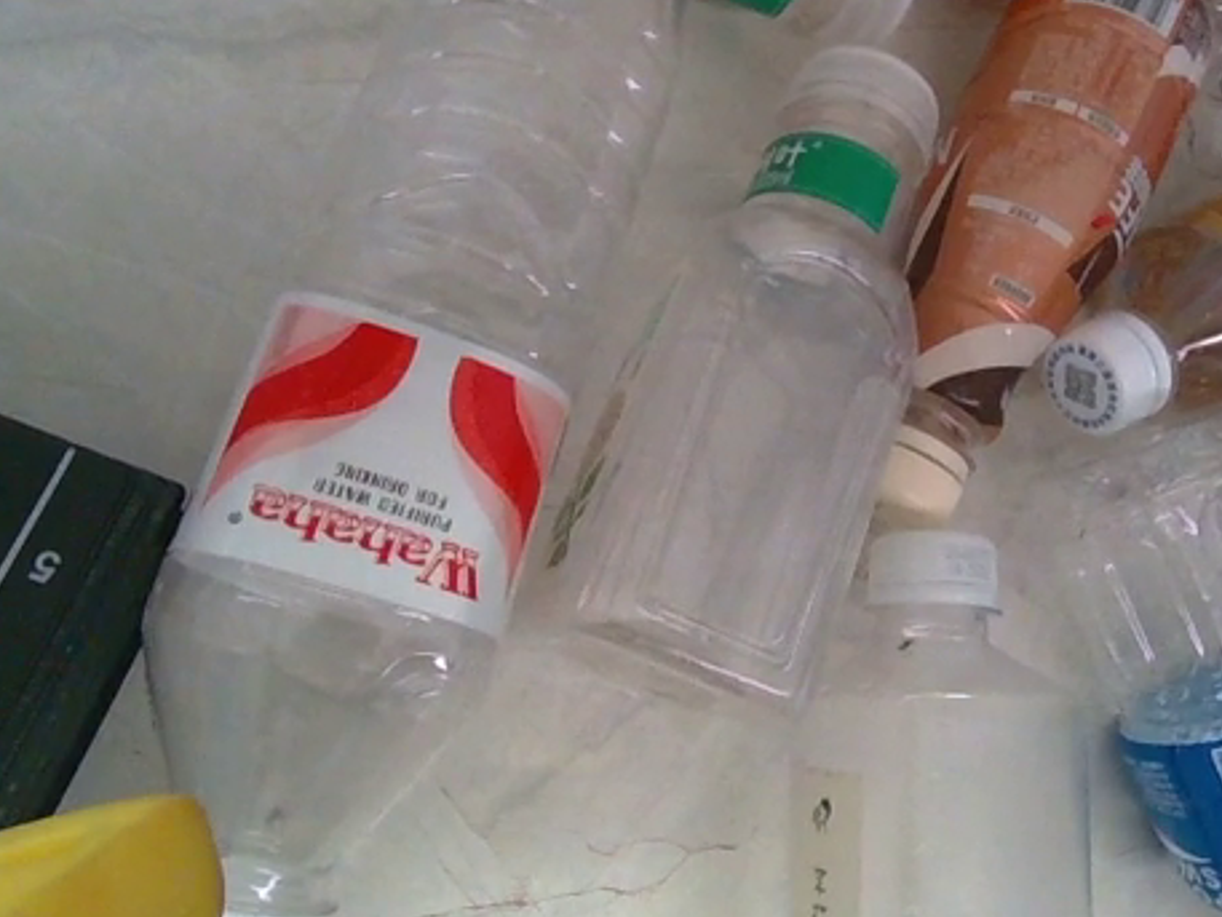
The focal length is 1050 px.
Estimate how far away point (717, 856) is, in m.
0.249
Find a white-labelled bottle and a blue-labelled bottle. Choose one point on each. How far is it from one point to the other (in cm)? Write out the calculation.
White-labelled bottle: at (327, 613), depth ~ 17.2 cm
Blue-labelled bottle: at (1193, 592), depth ~ 26.8 cm
Difference across the image ~ 18.5 cm
Depth difference = 26.8 - 17.2 = 9.6 cm
Distance = sqrt(difference across the image**2 + depth difference**2) = sqrt(18.5**2 + 9.6**2) = 20.8 cm
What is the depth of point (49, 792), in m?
0.176
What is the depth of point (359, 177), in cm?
19.4
